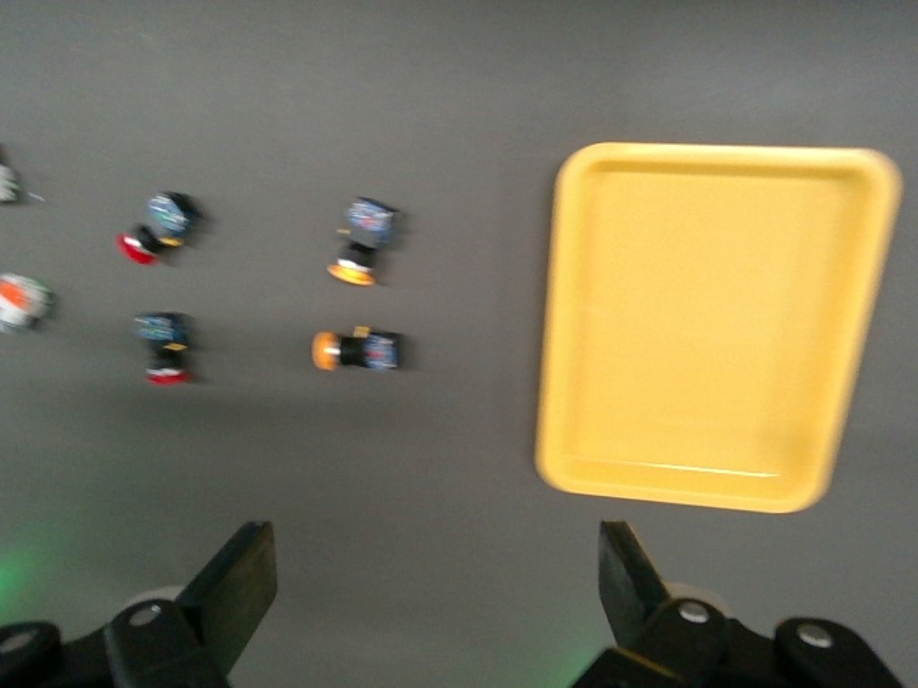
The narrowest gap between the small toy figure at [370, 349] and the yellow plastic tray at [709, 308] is 0.141 m.
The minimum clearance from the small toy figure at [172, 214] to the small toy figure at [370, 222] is 0.148 m.
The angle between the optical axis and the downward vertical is 20 degrees.
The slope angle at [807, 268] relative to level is 1 degree.
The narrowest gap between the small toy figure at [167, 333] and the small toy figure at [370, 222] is 0.195 m.
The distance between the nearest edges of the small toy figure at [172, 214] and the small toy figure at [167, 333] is 0.053 m.
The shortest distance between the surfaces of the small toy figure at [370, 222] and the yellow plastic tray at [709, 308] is 0.144 m.
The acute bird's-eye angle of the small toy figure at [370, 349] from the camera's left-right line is 2 degrees.
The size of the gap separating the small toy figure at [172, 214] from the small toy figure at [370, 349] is 0.165 m.
